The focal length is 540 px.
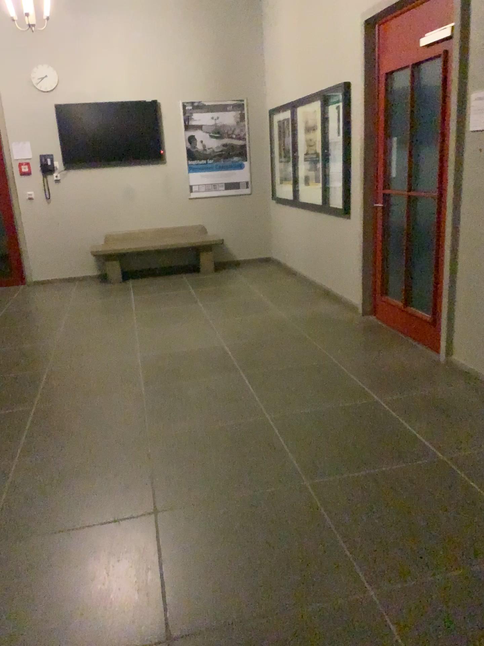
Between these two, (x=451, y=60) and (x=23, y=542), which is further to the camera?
(x=451, y=60)

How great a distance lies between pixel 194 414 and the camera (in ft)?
10.5

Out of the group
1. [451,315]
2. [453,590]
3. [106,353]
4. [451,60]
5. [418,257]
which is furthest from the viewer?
[106,353]

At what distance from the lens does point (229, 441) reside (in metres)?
2.86

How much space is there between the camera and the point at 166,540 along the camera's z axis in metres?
2.15

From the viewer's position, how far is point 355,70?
466cm

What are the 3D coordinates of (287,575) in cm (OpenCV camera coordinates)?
(17, 93, 192)

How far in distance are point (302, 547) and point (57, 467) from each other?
1.35 m

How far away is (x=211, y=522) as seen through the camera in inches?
88.0

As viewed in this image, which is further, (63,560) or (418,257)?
(418,257)

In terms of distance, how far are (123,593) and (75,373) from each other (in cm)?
227

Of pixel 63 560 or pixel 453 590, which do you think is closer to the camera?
pixel 453 590

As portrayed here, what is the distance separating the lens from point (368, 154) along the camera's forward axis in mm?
4484

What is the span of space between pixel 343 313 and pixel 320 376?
1.44 metres

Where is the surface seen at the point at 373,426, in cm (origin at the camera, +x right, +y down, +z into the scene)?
(71, 60, 291)

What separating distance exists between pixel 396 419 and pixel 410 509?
2.64 ft

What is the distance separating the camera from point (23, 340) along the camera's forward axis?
4797mm

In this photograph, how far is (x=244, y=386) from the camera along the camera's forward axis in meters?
3.54

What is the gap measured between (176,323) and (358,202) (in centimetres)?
195

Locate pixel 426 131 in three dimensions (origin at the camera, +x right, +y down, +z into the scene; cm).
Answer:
(126, -126, 367)

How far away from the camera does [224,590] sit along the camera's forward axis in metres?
1.87

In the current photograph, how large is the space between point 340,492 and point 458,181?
202cm

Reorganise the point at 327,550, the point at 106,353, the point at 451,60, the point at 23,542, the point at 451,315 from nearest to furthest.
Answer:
the point at 327,550 → the point at 23,542 → the point at 451,60 → the point at 451,315 → the point at 106,353
